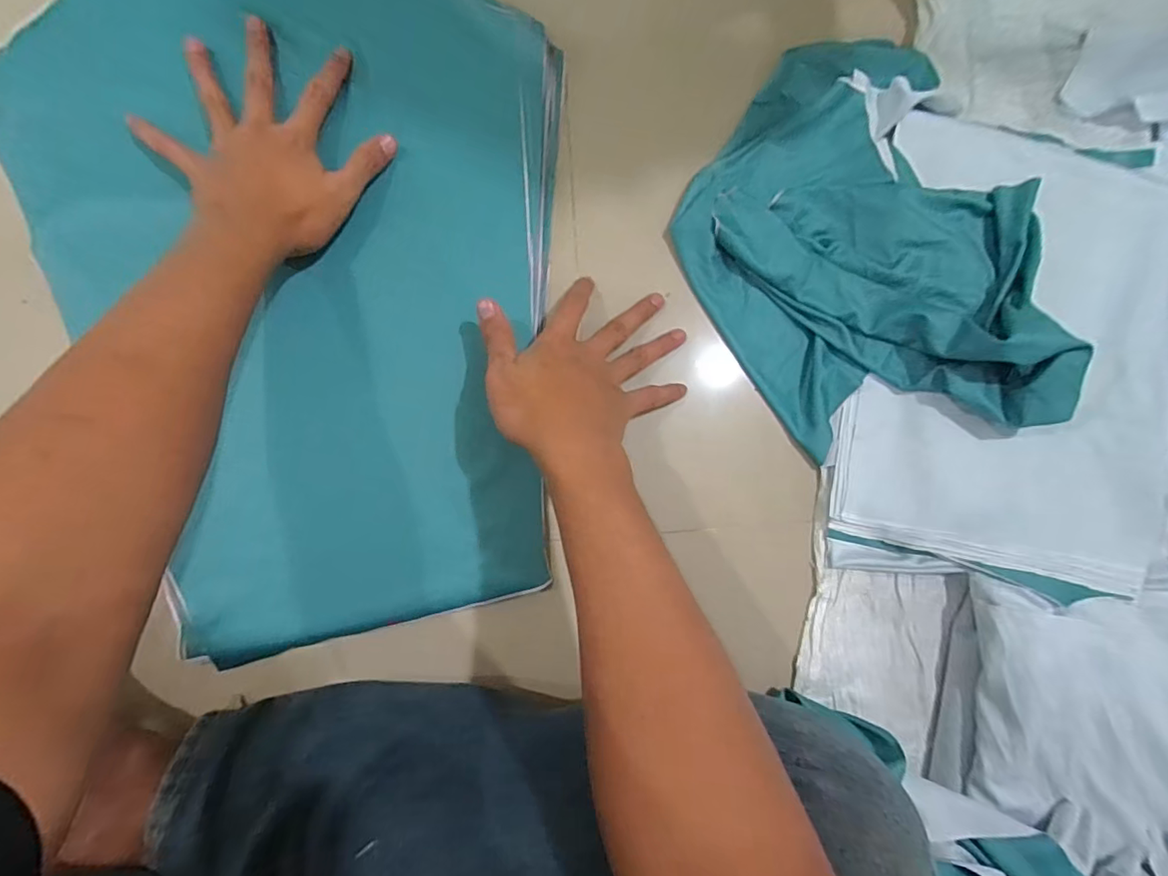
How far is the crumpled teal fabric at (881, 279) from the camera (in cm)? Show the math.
Edges: (802, 45), (1055, 425)
Physical size ~ 38.9 cm
Apparent size = sqrt((1055 - 802)**2 + (425 - 45)**2) = 457 px
Focal length ~ 530 px
Depth = focal length * physical size / apparent size = 530 * 38.9 / 457 = 45.1 cm
